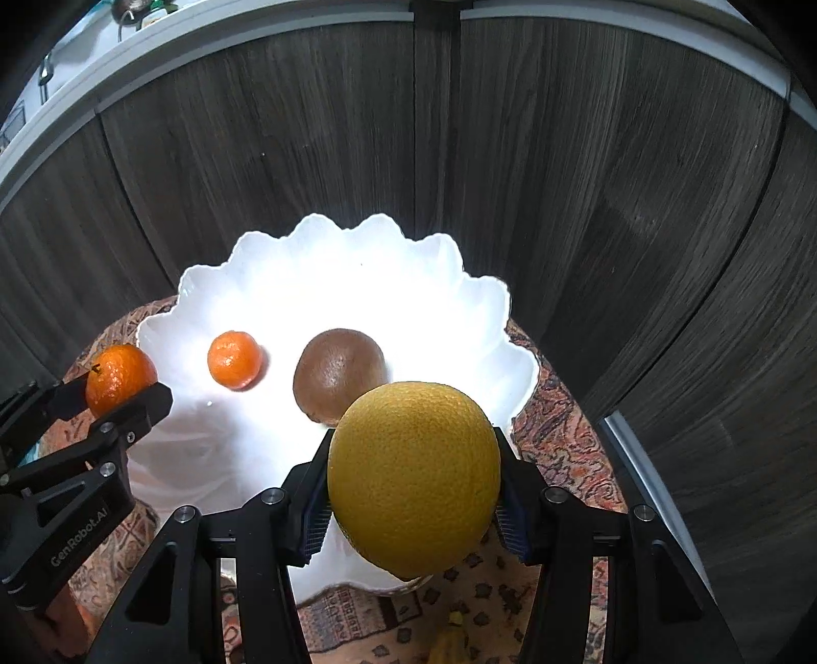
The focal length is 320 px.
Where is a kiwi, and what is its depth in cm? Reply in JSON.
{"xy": [337, 373], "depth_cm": 17.9}
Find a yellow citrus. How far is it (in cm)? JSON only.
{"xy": [414, 478], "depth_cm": 7.3}
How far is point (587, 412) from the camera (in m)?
0.300
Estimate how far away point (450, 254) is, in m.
0.224
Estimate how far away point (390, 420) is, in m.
0.082
